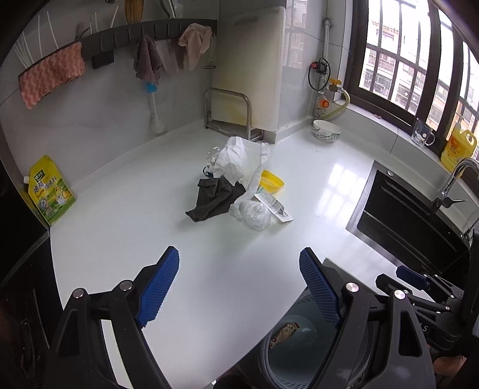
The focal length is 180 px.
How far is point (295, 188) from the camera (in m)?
0.444
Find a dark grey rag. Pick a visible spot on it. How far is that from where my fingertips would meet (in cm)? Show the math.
Where the fingertips would meet: pixel (239, 248), depth ≈ 13.1 cm
Dark grey rag: pixel (217, 193), depth ≈ 34.6 cm
Ahead = object depth - fingertip depth = 34.6 - 13.1 = 21.5 cm
Right of the fingertips ≈ -4.3 cm
Down from the fingertips ≈ -4.8 cm
Straight-line distance = sqrt(ahead^2 + right^2 + down^2) = sqrt(21.5^2 + (-4.3)^2 + (-4.8)^2) = 22.4 cm
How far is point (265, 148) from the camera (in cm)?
32.8
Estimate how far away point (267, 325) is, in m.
0.230
